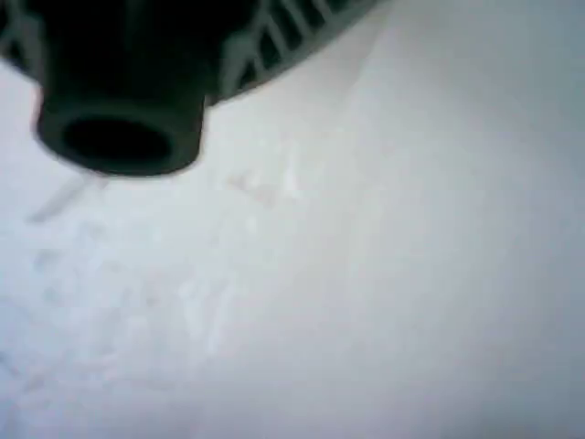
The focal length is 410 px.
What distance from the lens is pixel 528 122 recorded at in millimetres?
190

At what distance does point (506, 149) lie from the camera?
196mm

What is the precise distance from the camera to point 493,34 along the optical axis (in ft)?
0.580

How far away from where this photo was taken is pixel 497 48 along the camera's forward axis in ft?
0.587

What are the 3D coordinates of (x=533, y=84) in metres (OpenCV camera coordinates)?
(0.109, -0.057, 0.184)

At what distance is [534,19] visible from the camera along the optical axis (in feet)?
0.570

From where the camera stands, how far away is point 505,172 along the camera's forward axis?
20.0cm

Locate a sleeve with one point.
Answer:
(120, 123)

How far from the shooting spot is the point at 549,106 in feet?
0.613

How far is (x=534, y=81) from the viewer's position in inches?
7.21
